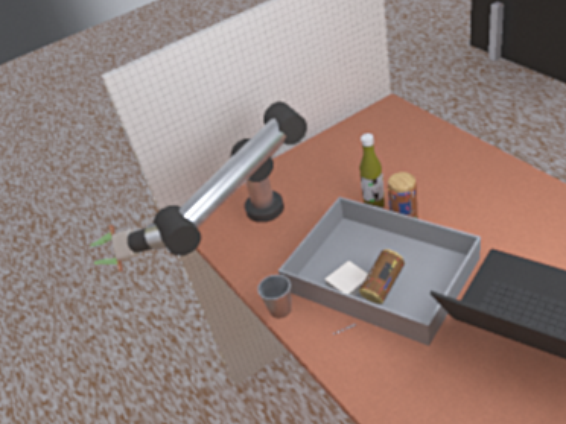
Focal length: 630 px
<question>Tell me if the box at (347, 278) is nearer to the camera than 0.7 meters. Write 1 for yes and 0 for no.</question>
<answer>0</answer>
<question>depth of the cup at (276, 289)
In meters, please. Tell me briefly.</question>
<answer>Around 1.54 meters.</answer>
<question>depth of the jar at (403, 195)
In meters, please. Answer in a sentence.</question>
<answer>I'd say 1.58 meters.</answer>
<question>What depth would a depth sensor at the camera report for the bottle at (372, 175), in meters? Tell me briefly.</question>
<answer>Roughly 1.67 meters.</answer>
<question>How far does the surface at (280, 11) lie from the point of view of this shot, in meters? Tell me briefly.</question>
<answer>1.82 meters.</answer>
